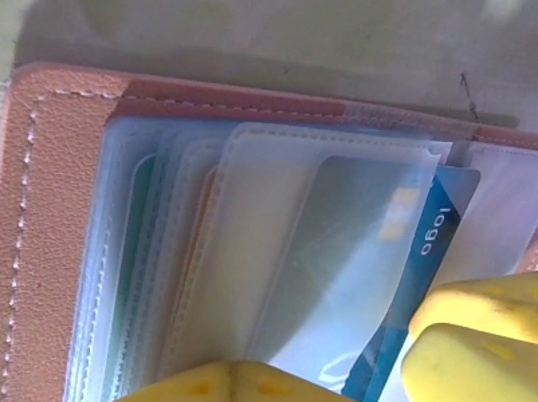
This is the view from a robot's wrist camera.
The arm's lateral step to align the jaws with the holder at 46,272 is 26 millimeters left.
